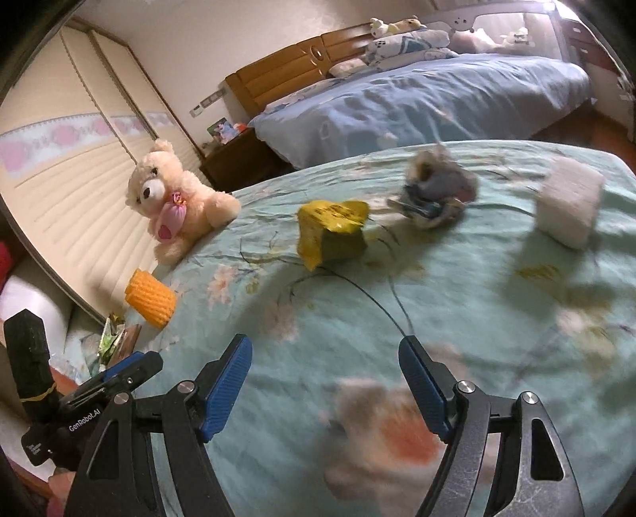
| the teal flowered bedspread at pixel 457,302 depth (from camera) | 13.2 centimeters |
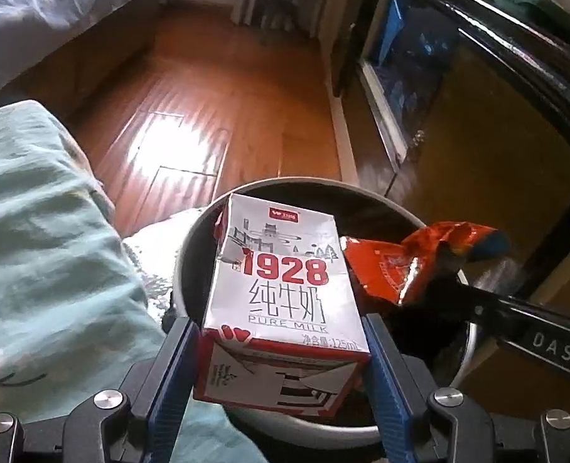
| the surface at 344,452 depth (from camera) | 18.7 centimeters |
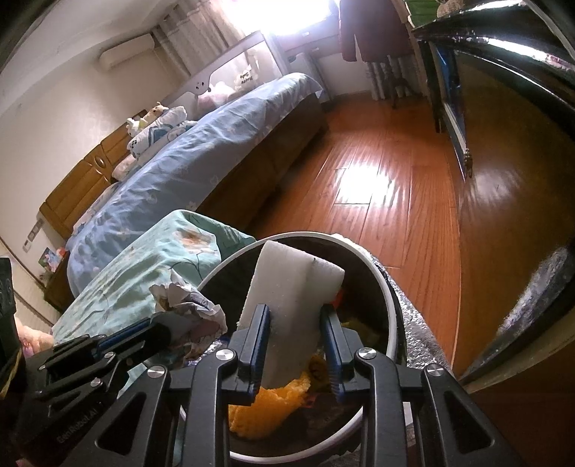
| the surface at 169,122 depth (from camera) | 152.6 centimeters |
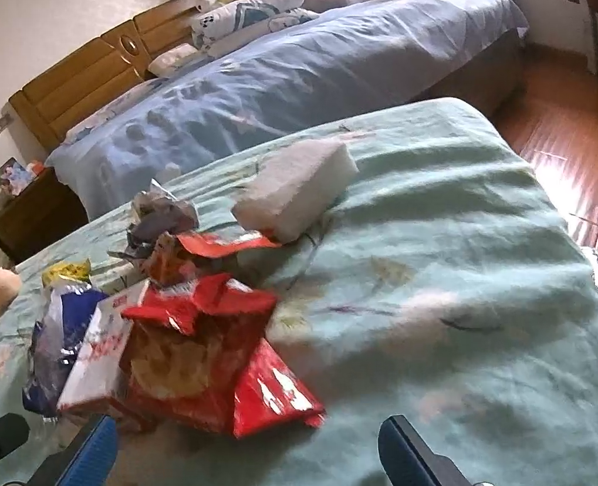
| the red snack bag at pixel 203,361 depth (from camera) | 12.9 centimeters |
